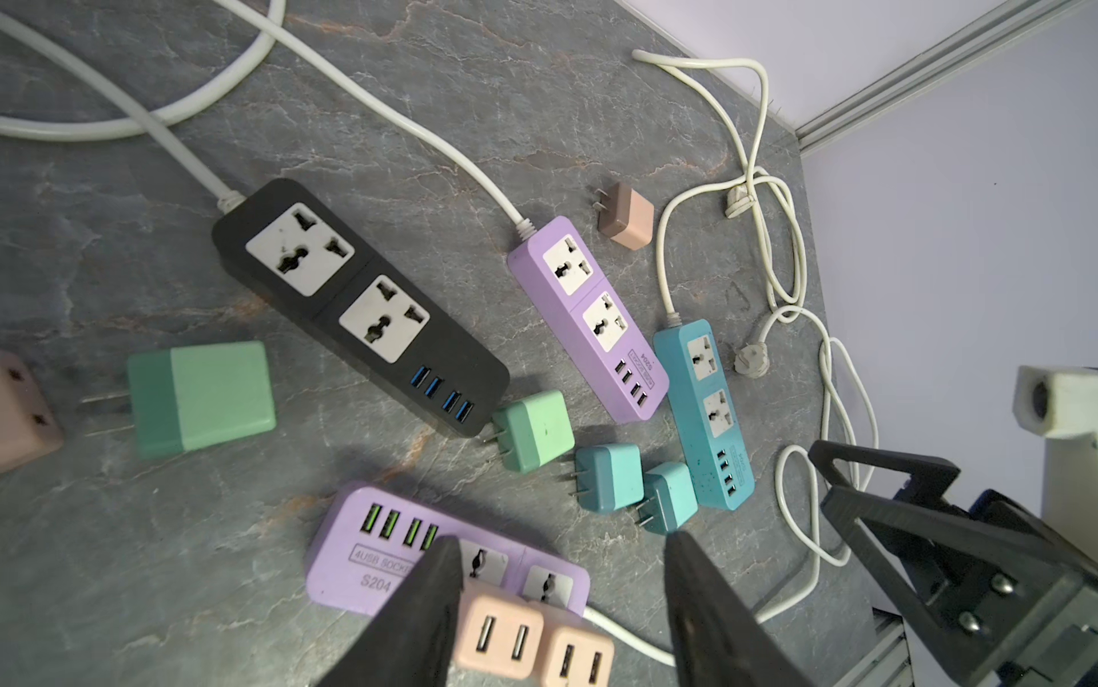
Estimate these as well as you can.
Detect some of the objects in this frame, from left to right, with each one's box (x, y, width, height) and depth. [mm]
- green charger: [128, 341, 148, 118]; 163 mm
- black power strip: [212, 179, 298, 258]; 188 mm
- purple power strip: [306, 483, 284, 132]; 188 mm
- green charger: [491, 390, 84, 84]; 251 mm
- purple power strip: [507, 217, 162, 207]; 286 mm
- teal charger: [575, 444, 69, 70]; 277 mm
- teal charger: [638, 462, 60, 73]; 306 mm
- blue power strip: [654, 319, 101, 191]; 341 mm

